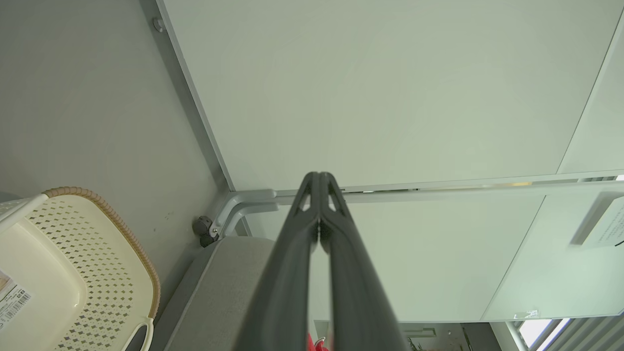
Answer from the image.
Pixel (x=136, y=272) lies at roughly 0.443 m from the camera.
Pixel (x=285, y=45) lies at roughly 0.632 m from the camera.
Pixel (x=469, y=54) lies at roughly 0.605 m from the camera.
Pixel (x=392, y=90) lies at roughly 0.679 m from the camera.
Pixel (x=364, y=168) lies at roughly 0.848 m from the camera.
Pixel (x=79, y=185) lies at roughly 0.462 m from the camera.
